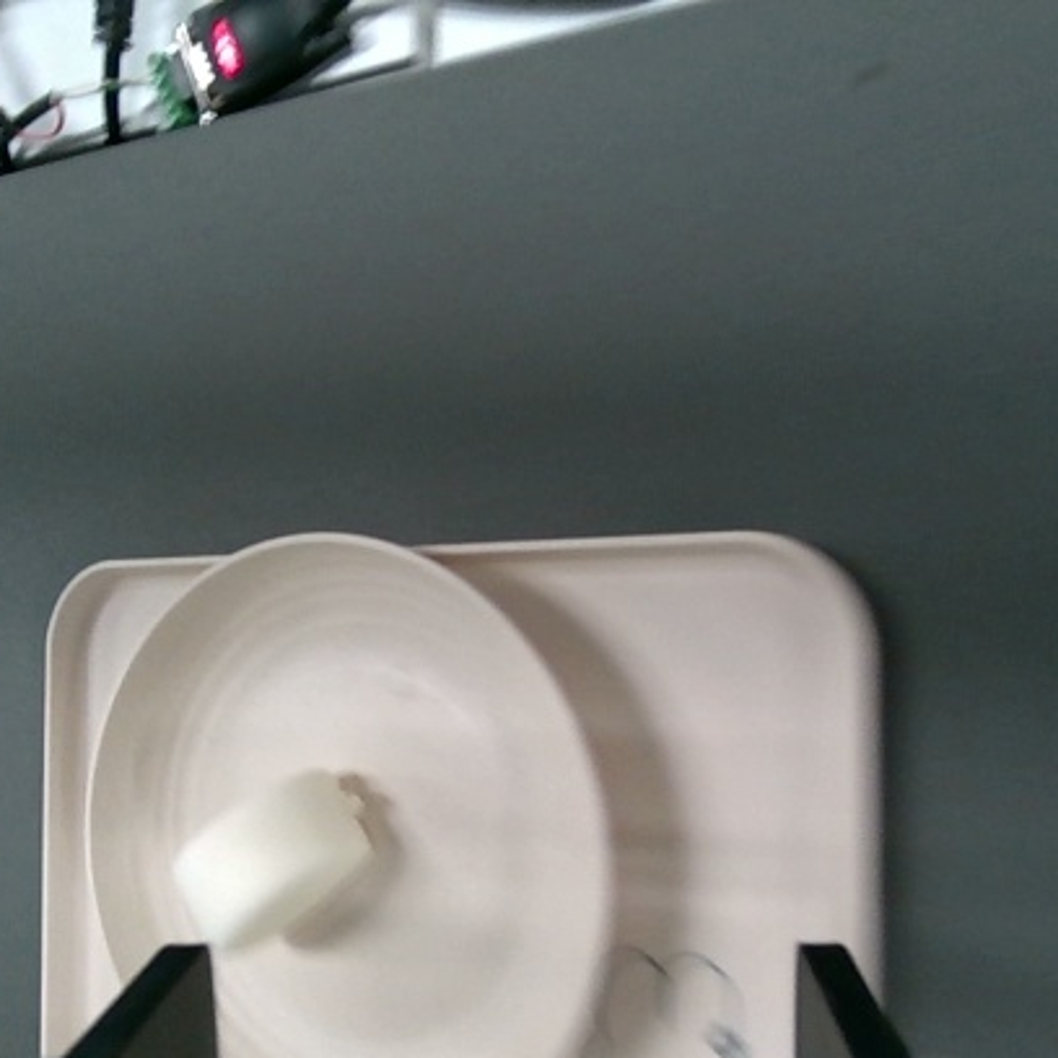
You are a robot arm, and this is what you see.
Is the 7.5 cm opening of the gripper too small for the bun? Return JSON. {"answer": false}
Direction check: does moving the bun to the plate @ (442,753) mean going left or right in the image? Return JSON. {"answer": "right"}
Where the bun is the reference, is the tray @ (755,672) right or left of it in the photo? Return JSON. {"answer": "right"}
Within the camera frame, is the bun situated up or down from the tray @ (755,672)? Return JSON. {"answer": "down"}
